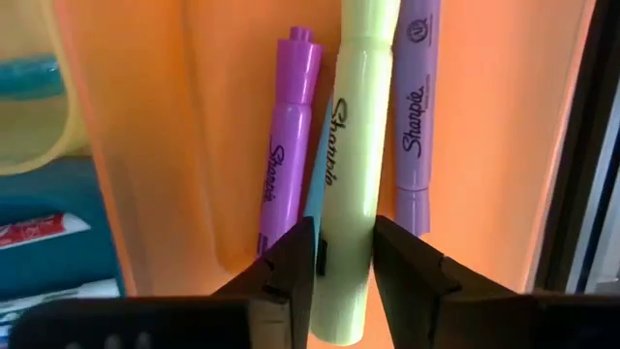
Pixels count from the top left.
<question>Alignment to the pale yellow-green marker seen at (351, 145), two components please: lateral and vertical. Give it in millimetres.</question>
<answer>1 mm right, then 31 mm up</answer>
